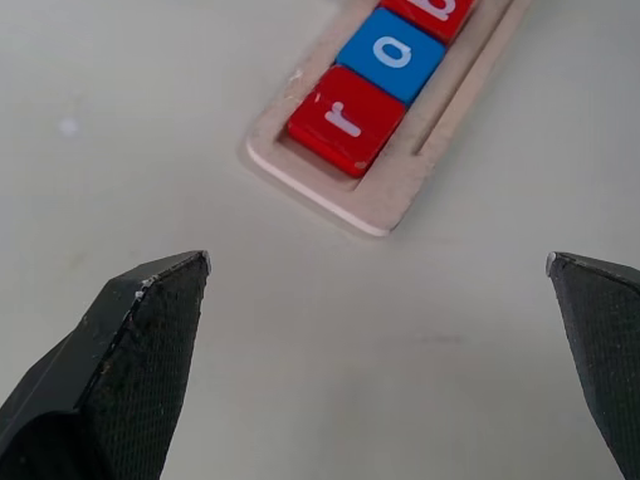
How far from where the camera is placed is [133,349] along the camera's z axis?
68 mm

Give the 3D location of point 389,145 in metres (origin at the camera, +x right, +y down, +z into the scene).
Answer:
(0.024, -0.033, 0.172)

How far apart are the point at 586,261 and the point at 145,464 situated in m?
0.082

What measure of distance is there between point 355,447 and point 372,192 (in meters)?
0.080

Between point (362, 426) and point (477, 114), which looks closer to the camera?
point (362, 426)

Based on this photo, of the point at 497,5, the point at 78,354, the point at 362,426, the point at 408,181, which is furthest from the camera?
the point at 497,5

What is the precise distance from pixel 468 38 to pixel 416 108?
4.3cm

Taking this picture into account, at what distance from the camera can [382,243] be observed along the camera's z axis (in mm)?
166

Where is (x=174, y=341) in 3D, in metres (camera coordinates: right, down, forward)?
(-0.024, 0.017, 0.083)

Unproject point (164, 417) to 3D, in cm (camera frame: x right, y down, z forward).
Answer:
(-2.4, 2.8, 7.8)

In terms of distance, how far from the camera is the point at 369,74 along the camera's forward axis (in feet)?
0.573

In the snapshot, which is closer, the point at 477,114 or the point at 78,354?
the point at 78,354

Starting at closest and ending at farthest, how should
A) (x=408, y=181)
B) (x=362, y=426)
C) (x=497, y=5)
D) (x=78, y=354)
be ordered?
(x=78, y=354) → (x=362, y=426) → (x=408, y=181) → (x=497, y=5)

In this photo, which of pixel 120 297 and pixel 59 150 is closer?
pixel 120 297

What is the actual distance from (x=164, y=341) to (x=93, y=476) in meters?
0.022

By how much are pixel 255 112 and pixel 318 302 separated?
7.2 cm

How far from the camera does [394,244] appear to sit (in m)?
0.166

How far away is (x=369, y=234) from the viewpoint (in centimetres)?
16.6

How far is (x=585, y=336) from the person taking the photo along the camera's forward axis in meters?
0.088

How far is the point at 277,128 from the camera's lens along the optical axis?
169 mm

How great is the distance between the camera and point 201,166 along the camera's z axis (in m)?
0.167

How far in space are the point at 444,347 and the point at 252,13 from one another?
142 millimetres

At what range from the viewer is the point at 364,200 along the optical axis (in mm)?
166
